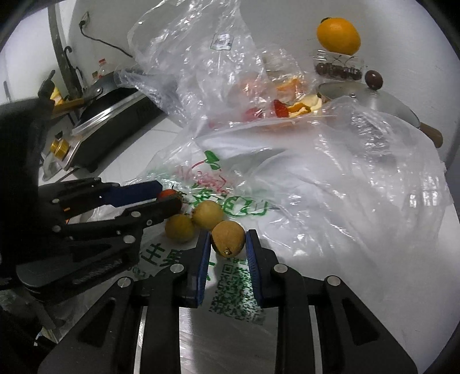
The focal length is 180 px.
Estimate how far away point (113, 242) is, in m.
0.09
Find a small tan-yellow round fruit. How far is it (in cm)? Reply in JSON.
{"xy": [228, 238], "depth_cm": 11.1}
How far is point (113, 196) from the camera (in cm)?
13.4
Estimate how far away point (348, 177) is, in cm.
8.8
